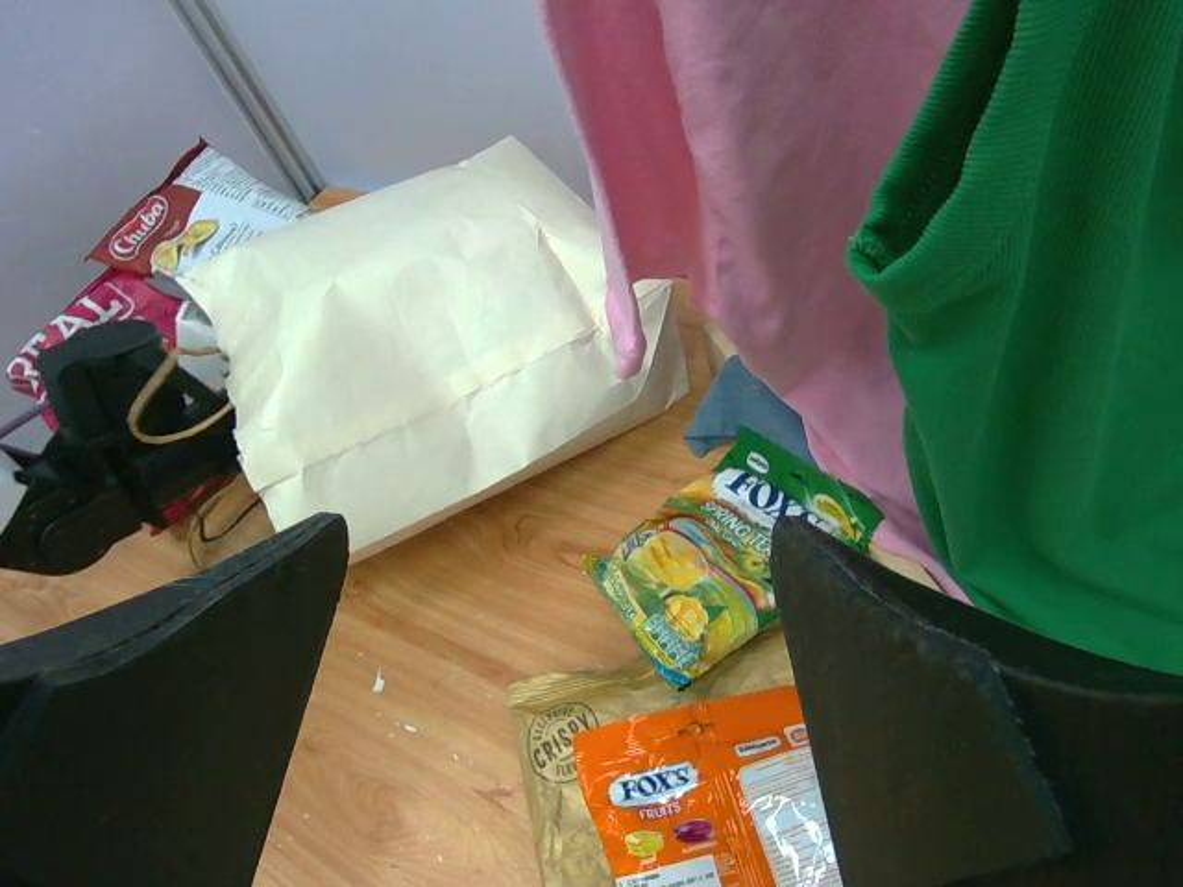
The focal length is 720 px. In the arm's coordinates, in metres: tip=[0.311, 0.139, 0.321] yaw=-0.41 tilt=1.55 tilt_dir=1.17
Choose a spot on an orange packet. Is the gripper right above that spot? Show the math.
Orange packet: at (699, 793)
Spot straight below the gripper: (692, 807)
Offset right in the image ≈ 0.004 m
Offset up in the image ≈ 0.005 m
Image right, in the arm's axes = (cos(yaw), sin(yaw)) = (cos(-0.41), sin(-0.41)) = (0.917, -0.399)
Image up, in the arm's axes = (-sin(yaw), cos(yaw)) = (0.399, 0.917)
Move = offset right · image right + offset up · image up = 0.004 · (0.917, -0.399) + 0.005 · (0.399, 0.917) = (0.006, 0.003) m
Goal = tip + move = (0.311, 0.139) + (0.006, 0.003) = (0.317, 0.142) m
Length of the move = √(0.006² + 0.003²) = 0.007 m
Lined up (within 0.02 m)? 0.007 < 0.02, so yes
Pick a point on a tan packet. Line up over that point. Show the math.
Tan packet: at (551, 706)
Spot straight below the gripper: (692, 807)
Offset right in the image ≈ -0.080 m
Offset up in the image ≈ 0.063 m
Image right, in the arm's axes = (cos(yaw), sin(yaw)) = (cos(-0.41), sin(-0.41)) = (0.917, -0.399)
Image up, in the arm's axes = (-sin(yaw), cos(yaw)) = (0.399, 0.917)
Move = offset right · image right + offset up · image up = -0.080 · (0.917, -0.399) + 0.063 · (0.399, 0.917) = (-0.048, 0.090) m
Goal = tip + move = (0.311, 0.139) + (-0.048, 0.090) = (0.263, 0.229) m
Length of the move = √((-0.048)² + 0.090²) = 0.102 m
Lined up already (within 0.02 m)? 0.102 ≥ 0.02, so no
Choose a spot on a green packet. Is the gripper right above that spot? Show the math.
Green packet: at (688, 581)
Spot straight below the gripper: (692, 807)
Offset right in the image ≈ 0.008 m
Offset up in the image ≈ 0.120 m
Image right, in the arm's axes = (cos(yaw), sin(yaw)) = (cos(-0.41), sin(-0.41)) = (0.917, -0.399)
Image up, in the arm's axes = (-sin(yaw), cos(yaw)) = (0.399, 0.917)
Move = offset right · image right + offset up · image up = 0.008 · (0.917, -0.399) + 0.120 · (0.399, 0.917) = (0.055, 0.107) m
Goal = tip + move = (0.311, 0.139) + (0.055, 0.107) = (0.366, 0.246) m
Length of the move = √(0.055² + 0.107²) = 0.120 m
Lined up (within 0.02 m)? 0.120 ≥ 0.02, so no
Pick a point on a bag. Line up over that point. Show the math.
Bag: at (413, 337)
Spot straight below the gripper: (692, 807)
Offset right in the image ≈ -0.149 m
Offset up in the image ≈ 0.271 m
Image right, in the arm's axes = (cos(yaw), sin(yaw)) = (cos(-0.41), sin(-0.41)) = (0.917, -0.399)
Image up, in the arm's axes = (-sin(yaw), cos(yaw)) = (0.399, 0.917)
Move = offset right · image right + offset up · image up = -0.149 · (0.917, -0.399) + 0.271 · (0.399, 0.917) = (-0.029, 0.308) m
Goal = tip + move = (0.311, 0.139) + (-0.029, 0.308) = (0.282, 0.447) m
Length of the move = √((-0.029)² + 0.308²) = 0.309 m
Lined up already (within 0.02 m)? 0.309 ≥ 0.02, so no
